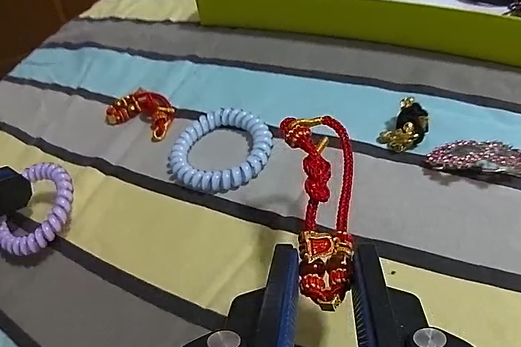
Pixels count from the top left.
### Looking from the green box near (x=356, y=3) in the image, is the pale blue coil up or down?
down

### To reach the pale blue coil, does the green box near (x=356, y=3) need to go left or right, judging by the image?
left

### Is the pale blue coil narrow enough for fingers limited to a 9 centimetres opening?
yes

